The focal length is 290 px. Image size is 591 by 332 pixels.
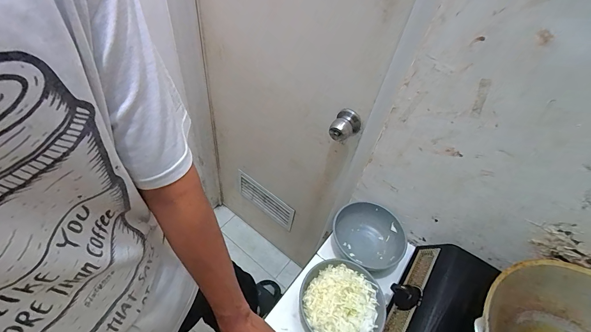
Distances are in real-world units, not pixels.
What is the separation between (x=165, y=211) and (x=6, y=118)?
19.5cm

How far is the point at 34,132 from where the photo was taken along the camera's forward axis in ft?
0.631

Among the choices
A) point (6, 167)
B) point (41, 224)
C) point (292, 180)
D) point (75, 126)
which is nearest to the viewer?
point (6, 167)

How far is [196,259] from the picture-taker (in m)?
0.392

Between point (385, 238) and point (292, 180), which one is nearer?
point (385, 238)

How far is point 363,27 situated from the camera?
2.027ft

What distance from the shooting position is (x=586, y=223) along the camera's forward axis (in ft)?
1.518

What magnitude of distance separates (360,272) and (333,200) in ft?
1.343

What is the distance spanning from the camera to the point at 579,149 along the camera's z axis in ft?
1.353

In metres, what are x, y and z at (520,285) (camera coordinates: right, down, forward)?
(0.364, 0.194, 0.495)

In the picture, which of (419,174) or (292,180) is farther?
(292,180)

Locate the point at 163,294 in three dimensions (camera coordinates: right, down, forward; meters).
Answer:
(-0.197, 0.191, 0.436)

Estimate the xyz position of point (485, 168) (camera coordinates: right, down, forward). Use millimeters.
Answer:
(319, 3, 509)

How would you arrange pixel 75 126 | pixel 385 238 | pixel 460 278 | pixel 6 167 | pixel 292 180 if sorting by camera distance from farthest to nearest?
1. pixel 292 180
2. pixel 385 238
3. pixel 460 278
4. pixel 75 126
5. pixel 6 167

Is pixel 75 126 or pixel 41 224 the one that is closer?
pixel 75 126

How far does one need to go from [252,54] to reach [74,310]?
76.4 cm

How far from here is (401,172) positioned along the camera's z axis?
62.9 centimetres

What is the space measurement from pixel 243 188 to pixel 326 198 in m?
0.473

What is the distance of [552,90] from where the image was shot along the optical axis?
1.275 feet

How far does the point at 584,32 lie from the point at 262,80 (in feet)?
2.407

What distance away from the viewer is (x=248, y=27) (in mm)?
824

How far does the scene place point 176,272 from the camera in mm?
470

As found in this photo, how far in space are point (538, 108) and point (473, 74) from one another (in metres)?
0.093
